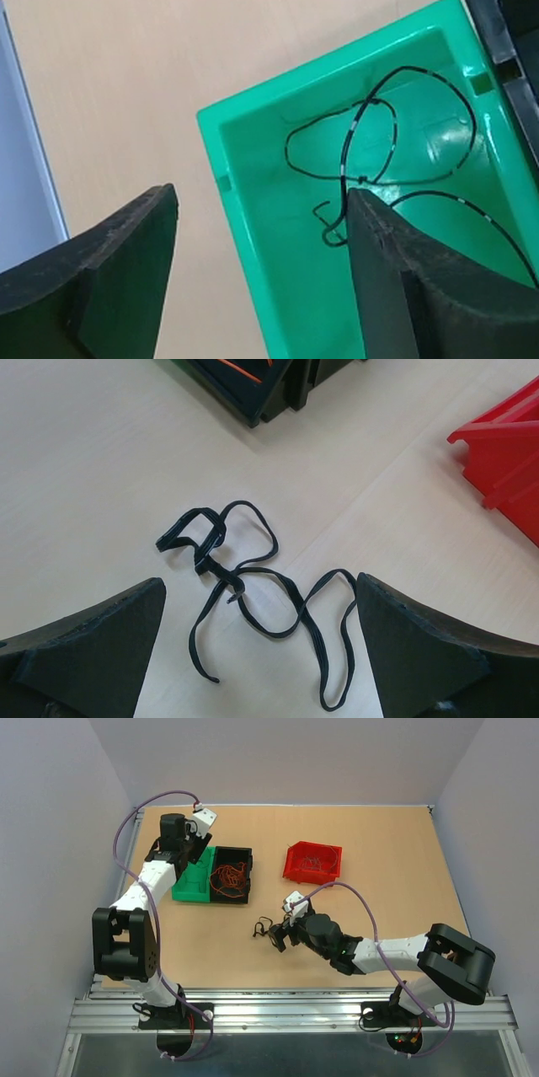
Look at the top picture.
Ignoring left-right and up-down, how far ahead of the fingers along the approach axis is the green bin located at <263, 212>?
[A] 2.3 centimetres [B] 4.5 centimetres
[B]
